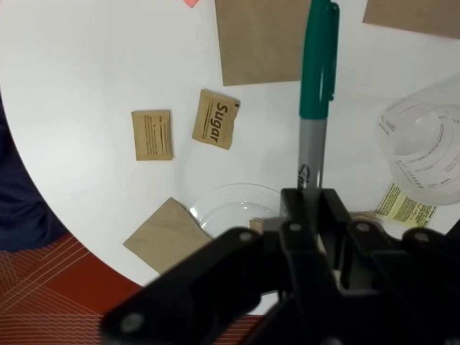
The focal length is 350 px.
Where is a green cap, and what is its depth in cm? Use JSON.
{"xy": [320, 36], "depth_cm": 14.1}
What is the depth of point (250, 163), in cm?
43.7
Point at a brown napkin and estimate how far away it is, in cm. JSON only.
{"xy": [169, 236], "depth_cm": 48.3}
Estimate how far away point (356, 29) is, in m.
0.373
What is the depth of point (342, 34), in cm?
37.6
